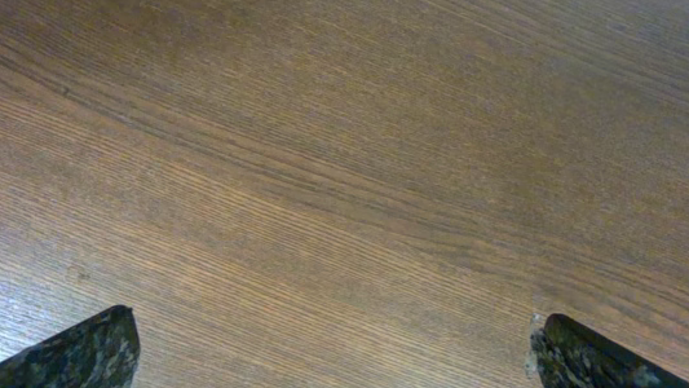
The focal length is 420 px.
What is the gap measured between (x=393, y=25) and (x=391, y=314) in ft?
0.672

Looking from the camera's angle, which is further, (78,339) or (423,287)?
(423,287)

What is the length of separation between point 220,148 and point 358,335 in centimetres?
15.3

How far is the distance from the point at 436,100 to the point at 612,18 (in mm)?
163

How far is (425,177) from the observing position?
290 millimetres

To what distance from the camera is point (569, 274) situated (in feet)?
0.948

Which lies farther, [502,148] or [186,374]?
[502,148]

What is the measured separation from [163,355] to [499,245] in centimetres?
22.8

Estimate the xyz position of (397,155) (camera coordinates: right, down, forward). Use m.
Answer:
(0.037, -0.027, 0.290)

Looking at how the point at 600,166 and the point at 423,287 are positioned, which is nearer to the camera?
the point at 423,287

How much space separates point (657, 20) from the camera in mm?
326

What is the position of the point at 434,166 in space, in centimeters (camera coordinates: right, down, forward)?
(6.3, -1.9, 29.2)

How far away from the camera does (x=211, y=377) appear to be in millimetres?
259

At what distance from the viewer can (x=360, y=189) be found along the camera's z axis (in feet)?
0.934

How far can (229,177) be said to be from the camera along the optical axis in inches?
10.95

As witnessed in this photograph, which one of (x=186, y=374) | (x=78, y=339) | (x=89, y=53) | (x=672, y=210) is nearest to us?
(x=78, y=339)

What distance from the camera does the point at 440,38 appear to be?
0.307 metres

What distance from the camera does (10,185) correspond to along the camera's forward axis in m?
0.265

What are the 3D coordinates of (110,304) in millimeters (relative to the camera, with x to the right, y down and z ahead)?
(-145, 68, 260)

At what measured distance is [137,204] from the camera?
0.270 m

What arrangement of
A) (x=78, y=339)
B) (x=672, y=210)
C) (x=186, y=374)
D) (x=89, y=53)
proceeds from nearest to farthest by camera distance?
(x=78, y=339)
(x=186, y=374)
(x=89, y=53)
(x=672, y=210)

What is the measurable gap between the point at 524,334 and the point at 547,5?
0.246 metres

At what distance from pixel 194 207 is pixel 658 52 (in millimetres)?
368
